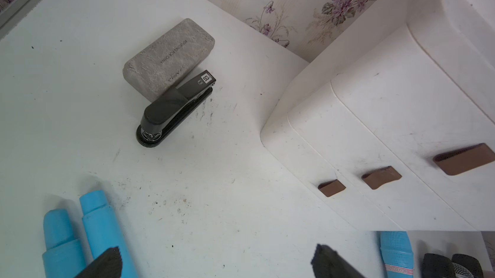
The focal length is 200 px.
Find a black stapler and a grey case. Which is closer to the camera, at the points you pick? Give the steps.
Black stapler: pixel (179, 100), depth ≈ 26.8 cm
Grey case: pixel (166, 61), depth ≈ 30.2 cm
Comparison: 26.8 < 30.2
Closer: black stapler
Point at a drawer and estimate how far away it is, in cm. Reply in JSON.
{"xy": [396, 90], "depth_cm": 17.1}
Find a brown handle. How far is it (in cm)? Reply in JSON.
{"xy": [376, 178], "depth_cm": 24.2}
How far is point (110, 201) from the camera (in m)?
0.24
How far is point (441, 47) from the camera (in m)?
0.14
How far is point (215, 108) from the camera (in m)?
0.35
